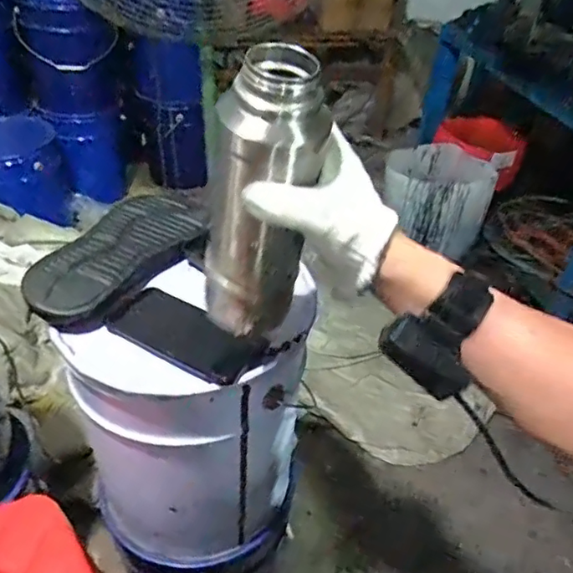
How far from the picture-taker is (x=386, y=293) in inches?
17.47

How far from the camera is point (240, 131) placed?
37.6 cm

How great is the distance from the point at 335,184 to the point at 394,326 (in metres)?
0.114

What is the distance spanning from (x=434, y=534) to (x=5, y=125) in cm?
175.6

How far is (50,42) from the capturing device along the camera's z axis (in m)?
1.759

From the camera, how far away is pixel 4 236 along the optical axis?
1442 millimetres

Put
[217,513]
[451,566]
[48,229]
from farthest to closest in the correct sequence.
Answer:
1. [48,229]
2. [451,566]
3. [217,513]

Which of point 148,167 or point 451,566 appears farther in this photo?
point 148,167

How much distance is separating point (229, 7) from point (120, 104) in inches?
21.59

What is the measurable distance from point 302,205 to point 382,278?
0.279 feet

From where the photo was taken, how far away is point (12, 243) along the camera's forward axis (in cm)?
142.8

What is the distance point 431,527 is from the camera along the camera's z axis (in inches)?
47.23

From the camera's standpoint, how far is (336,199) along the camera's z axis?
417mm

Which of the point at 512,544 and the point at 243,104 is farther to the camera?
the point at 512,544

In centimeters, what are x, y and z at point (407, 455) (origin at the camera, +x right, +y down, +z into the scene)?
(28.0, 39.0, 129.8)

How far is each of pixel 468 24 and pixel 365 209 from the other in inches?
84.06

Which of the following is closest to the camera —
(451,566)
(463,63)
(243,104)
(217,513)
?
(243,104)

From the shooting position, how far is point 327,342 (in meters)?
1.548

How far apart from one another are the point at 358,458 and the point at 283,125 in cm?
107.0

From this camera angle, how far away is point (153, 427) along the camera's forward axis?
56.5 cm

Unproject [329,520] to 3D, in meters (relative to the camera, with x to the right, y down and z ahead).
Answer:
(0.089, 0.488, 1.172)

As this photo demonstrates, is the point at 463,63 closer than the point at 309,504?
No

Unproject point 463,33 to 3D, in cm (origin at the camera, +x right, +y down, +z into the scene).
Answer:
(70.3, -100.1, 223.4)
